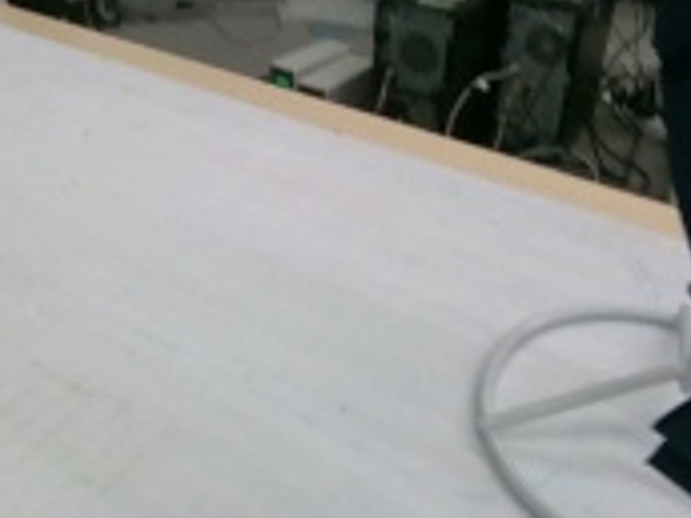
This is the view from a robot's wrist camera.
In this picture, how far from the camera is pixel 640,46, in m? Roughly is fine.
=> 2.43 m
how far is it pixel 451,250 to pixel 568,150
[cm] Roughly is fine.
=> 158 cm
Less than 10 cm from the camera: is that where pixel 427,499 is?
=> nope
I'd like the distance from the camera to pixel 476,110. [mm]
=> 1844 mm
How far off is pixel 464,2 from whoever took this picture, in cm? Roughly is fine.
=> 167 cm
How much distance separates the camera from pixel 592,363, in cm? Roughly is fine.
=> 35 cm
